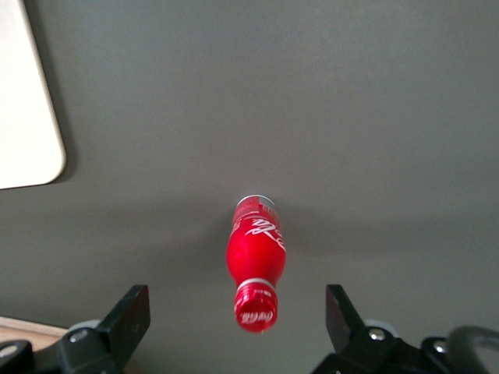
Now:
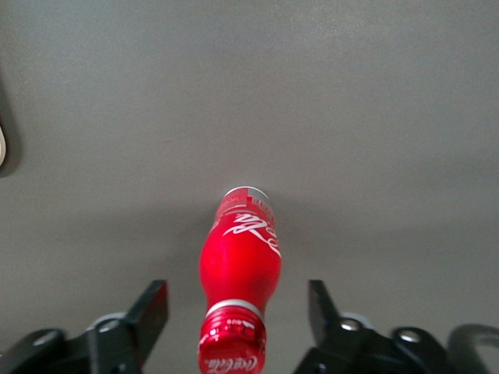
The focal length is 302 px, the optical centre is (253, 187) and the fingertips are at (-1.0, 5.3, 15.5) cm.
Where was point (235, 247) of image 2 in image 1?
[254, 244]
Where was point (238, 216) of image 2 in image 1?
[254, 220]
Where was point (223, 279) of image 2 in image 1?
[247, 265]
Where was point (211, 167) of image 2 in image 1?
[229, 177]
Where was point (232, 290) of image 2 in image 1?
[254, 273]
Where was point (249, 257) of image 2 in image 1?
[264, 251]
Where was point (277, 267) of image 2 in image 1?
[283, 258]
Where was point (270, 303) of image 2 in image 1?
[279, 283]
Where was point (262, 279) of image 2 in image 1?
[273, 266]
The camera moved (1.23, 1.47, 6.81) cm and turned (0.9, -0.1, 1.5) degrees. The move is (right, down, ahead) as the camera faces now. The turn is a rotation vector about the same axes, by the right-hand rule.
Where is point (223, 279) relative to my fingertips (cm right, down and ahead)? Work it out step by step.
In image 1: (247, 265)
Lens distortion: small
Corrected for the turn = (247, 265) rotated by (-0.9, 0.1, -1.5) degrees = (250, 270)
Shift in x = 250 - 223 = 27 px
Pixels from centre = 250 - 253 = -3 px
Depth = (focal length * move right - pixels from centre * move ahead) / shift = (302 * 1.23 - (-3) * 6.81) / 27 = (371.46 - (-20.43)) / 27 = 391.89 / 27 = 14.5 cm
Right of the camera = (x - centre x) * depth / focal length = (223 - 253) * 14.5 / 302 = -1.4 cm
Down from the camera = (y - centre y) * depth / focal length = (279 - 187) * 14.5 / 302 = 4.4 cm
Offset = (right, down, depth) - fingertips = (-1.4, 4.4, 14.5) - (-1.0, 5.3, 15.5) = (-0.4, -0.9, -1.0) cm
Between the fingers? maybe
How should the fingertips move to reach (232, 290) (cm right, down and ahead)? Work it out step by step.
In image 1: (254, 273)
Lens distortion: small
Corrected for the turn = (254, 273) rotated by (-0.9, 0.1, -1.5) degrees = (257, 278)
Shift in x = 257 - 232 = 25 px
Pixels from centre = 257 - 253 = 4 px
Depth = (focal length * move right - pixels from centre * move ahead) / shift = (302 * 1.23 - 4 * 6.81) / 25 = (371.46 - 27.24) / 25 = 344.22 / 25 = 13.8 cm
Right of the camera = (x - centre x) * depth / focal length = (232 - 253) * 13.8 / 302 = -1.0 cm
Down from the camera = (y - centre y) * depth / focal length = (290 - 187) * 13.8 / 302 = 4.7 cm
Offset = (right, down, depth) - fingertips = (-1.0, 4.7, 13.8) - (-1.0, 5.3, 15.5) = (0.0, -0.6, -1.7) cm
Between the fingers? yes
